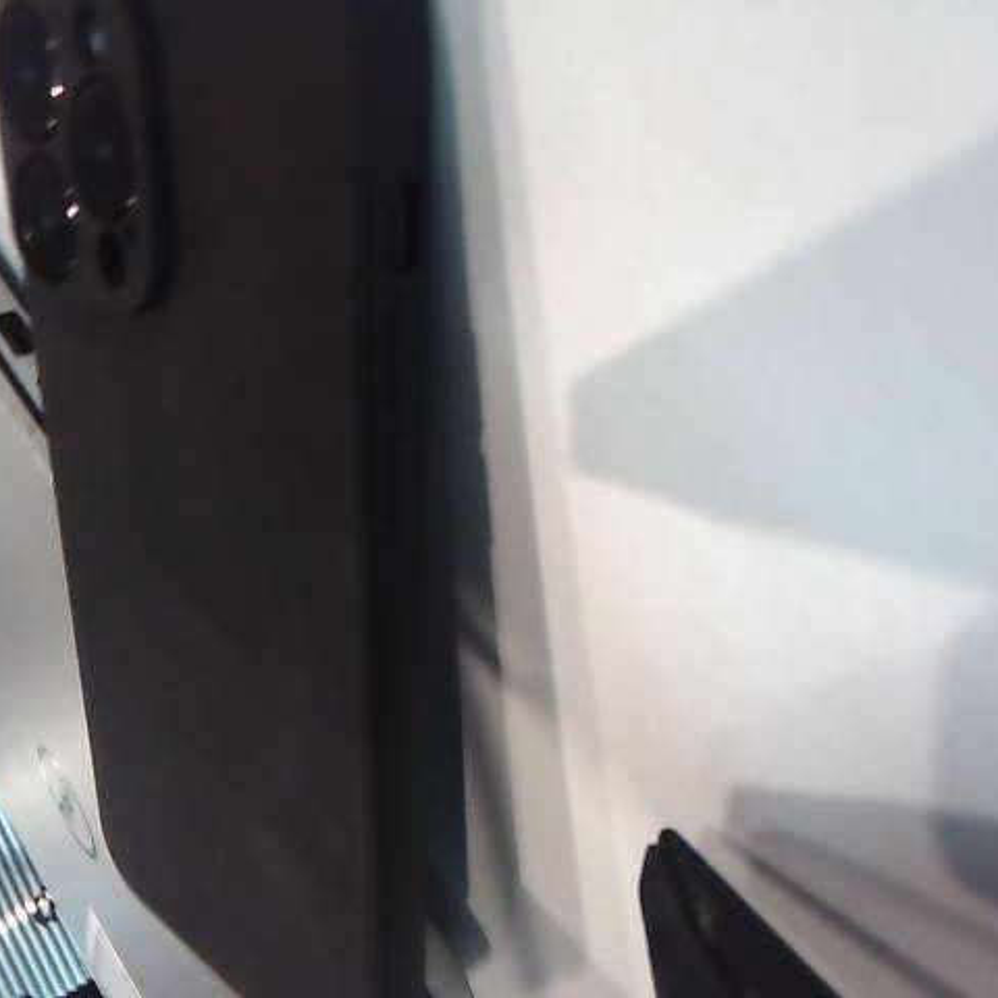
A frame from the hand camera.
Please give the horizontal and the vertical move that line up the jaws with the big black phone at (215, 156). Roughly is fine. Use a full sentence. Lining up the fingers on the big black phone at (215, 156) means moving them 1 cm to the left and 6 cm up.
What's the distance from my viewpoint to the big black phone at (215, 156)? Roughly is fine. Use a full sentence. The big black phone at (215, 156) is at a depth of 11 cm.
